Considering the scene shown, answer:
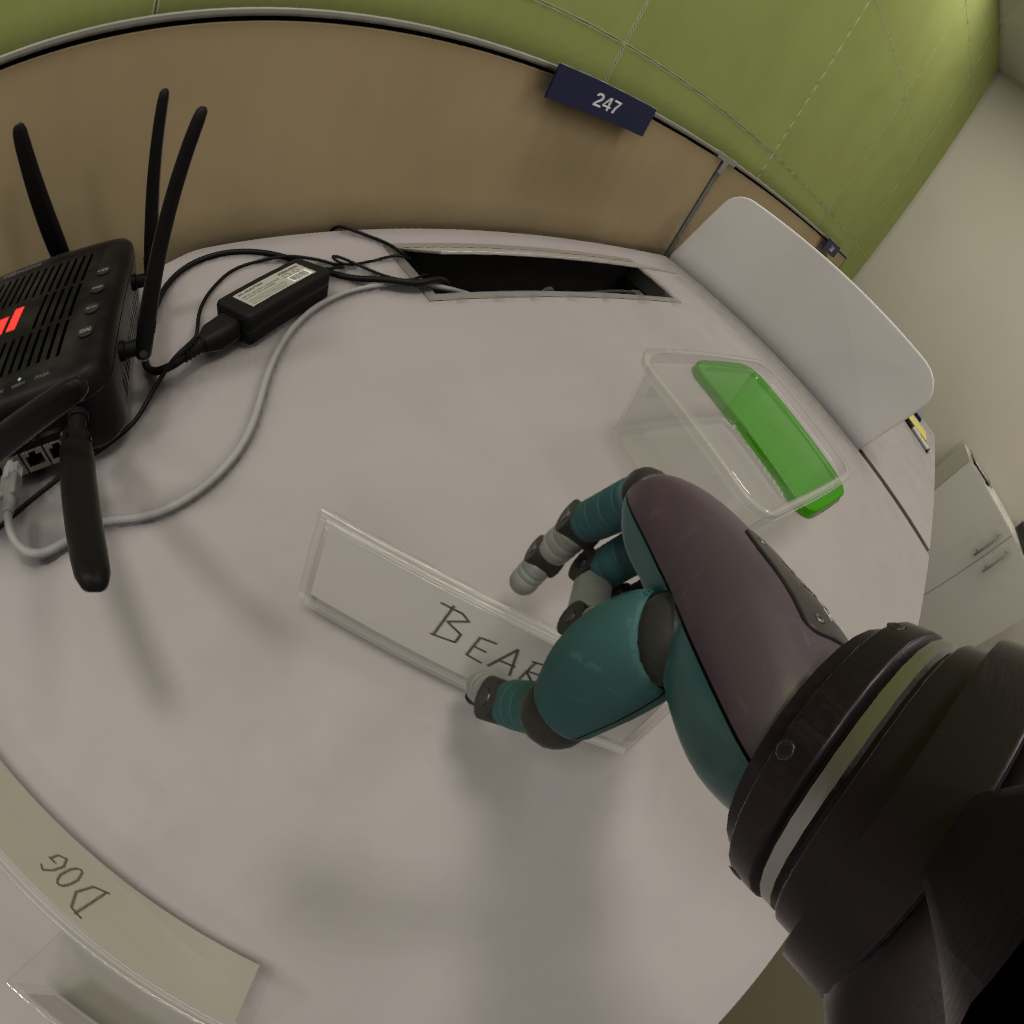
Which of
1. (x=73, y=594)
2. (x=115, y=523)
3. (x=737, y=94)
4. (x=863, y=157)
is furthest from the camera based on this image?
(x=863, y=157)

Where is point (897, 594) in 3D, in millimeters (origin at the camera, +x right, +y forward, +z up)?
(474, 406, -101)

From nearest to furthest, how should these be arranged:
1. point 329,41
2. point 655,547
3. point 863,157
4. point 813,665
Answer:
point 813,665, point 655,547, point 329,41, point 863,157

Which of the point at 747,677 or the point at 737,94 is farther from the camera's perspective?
the point at 737,94

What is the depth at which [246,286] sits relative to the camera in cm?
26.9

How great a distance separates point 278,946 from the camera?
0.106 m

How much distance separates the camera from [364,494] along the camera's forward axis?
0.244 m

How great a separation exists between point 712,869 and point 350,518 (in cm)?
28.6

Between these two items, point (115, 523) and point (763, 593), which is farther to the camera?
point (115, 523)

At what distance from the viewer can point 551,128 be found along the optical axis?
42.5 centimetres

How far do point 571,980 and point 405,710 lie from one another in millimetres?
163

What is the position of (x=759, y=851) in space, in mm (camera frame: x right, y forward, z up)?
(38, 48, -52)

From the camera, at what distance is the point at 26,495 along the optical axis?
0.510ft

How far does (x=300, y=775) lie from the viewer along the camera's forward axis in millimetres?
155

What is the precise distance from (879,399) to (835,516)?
302mm

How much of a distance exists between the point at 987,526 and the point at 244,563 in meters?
2.386

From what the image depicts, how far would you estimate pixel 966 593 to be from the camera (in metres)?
1.292

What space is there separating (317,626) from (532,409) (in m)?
0.219

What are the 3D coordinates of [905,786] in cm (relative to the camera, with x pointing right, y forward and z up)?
(4.6, 3.1, -3.2)

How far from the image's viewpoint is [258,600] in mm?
191

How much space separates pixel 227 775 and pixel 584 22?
30.66 inches

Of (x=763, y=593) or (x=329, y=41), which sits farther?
(x=329, y=41)

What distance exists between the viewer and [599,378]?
0.392 meters
